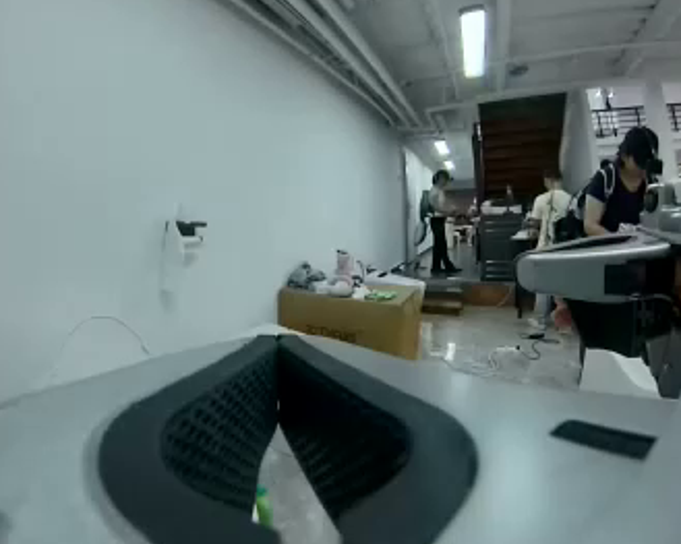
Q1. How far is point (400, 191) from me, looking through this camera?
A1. Approx. 495 cm.

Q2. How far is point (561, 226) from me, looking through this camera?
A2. Approx. 260 cm.

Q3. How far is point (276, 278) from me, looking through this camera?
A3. Approx. 207 cm.

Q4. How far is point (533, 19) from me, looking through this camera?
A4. Approx. 212 cm.

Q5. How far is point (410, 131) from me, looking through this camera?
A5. Approx. 453 cm.

